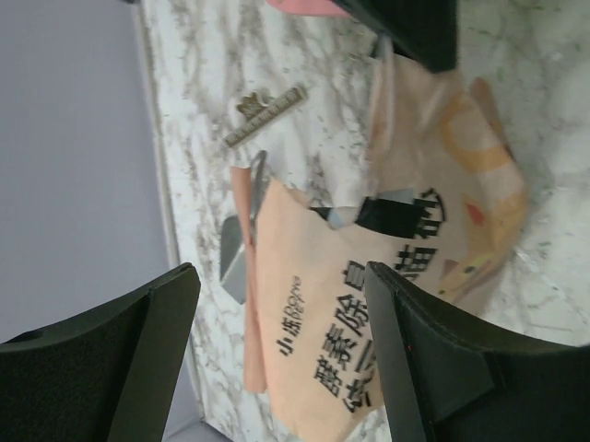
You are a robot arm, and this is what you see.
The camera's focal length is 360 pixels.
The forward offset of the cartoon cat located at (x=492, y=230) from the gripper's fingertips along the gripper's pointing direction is 0.056 m.
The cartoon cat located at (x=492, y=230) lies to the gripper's right.
